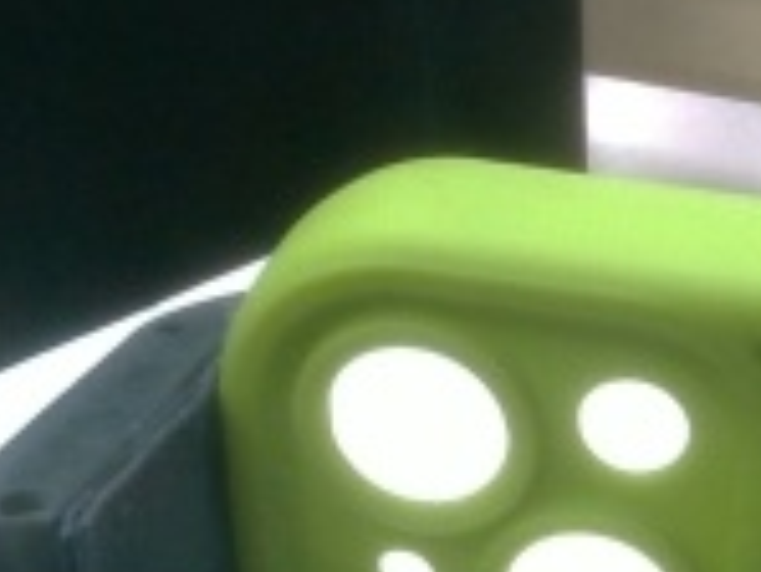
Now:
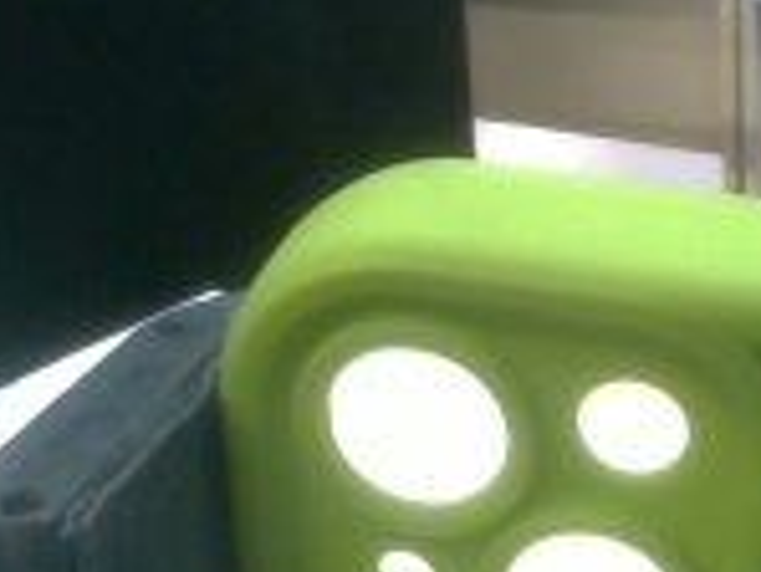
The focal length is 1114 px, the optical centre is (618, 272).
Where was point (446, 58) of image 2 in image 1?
[559, 13]
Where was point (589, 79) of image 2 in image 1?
[698, 35]
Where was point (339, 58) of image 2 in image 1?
[452, 6]
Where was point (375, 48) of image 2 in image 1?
out of view
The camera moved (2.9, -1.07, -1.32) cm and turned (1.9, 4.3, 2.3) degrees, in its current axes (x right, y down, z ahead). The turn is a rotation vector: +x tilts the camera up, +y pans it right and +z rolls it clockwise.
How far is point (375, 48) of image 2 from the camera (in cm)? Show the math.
In image 1: out of view, so can't triangulate
Depth: about 151.7 cm
